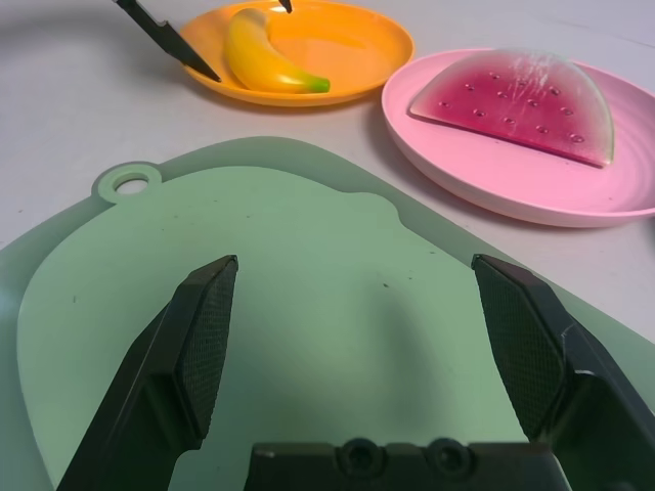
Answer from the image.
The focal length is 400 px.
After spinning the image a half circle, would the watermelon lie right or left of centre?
left
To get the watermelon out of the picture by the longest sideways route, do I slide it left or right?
left
